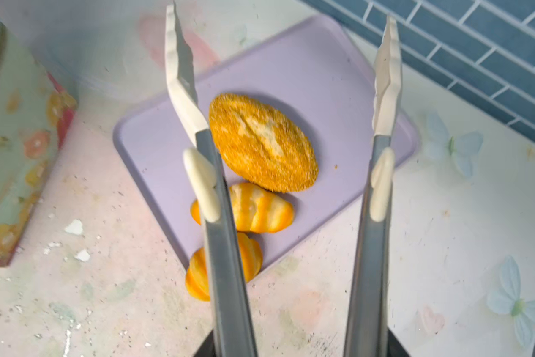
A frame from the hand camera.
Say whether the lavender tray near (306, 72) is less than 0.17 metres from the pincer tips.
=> no
